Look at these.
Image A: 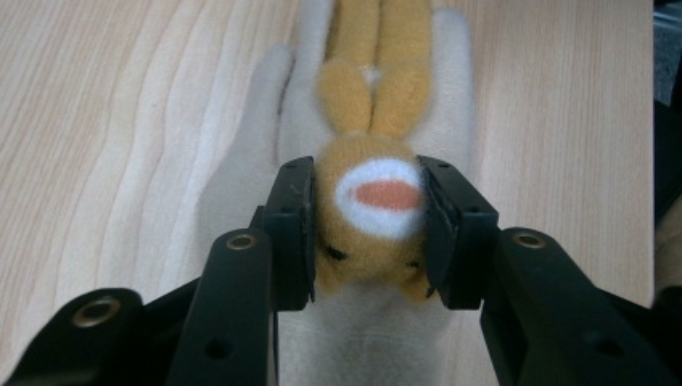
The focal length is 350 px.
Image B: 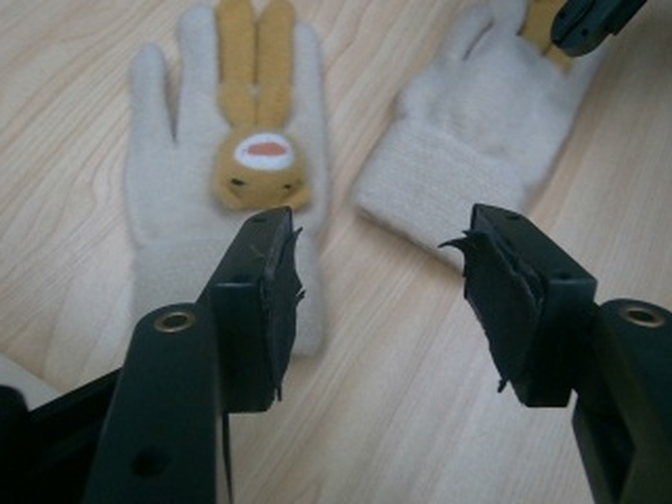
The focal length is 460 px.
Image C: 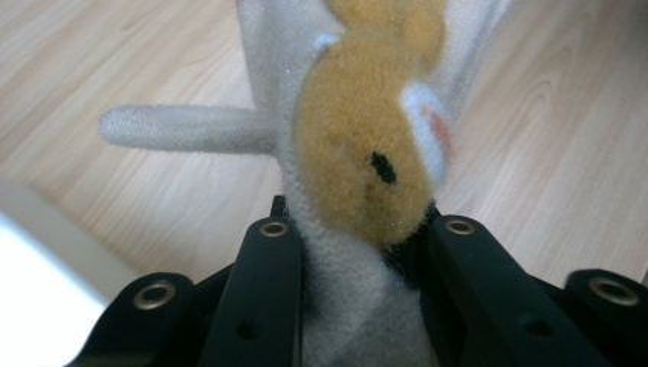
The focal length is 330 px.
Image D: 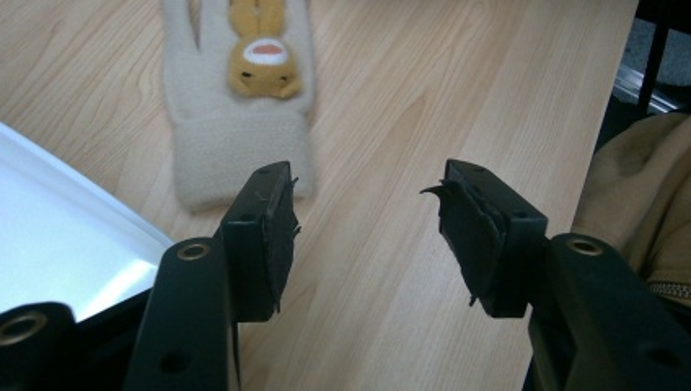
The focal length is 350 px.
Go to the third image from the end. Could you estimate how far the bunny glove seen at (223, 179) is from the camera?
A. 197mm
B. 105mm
A. 197mm
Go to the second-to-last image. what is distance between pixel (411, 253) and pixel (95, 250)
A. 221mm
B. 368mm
A. 221mm
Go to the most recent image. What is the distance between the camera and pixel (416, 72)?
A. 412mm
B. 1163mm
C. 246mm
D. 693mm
C. 246mm
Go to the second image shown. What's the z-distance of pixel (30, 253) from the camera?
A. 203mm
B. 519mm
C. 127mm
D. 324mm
A. 203mm
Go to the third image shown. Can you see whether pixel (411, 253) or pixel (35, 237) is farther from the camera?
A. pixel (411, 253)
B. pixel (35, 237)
B. pixel (35, 237)
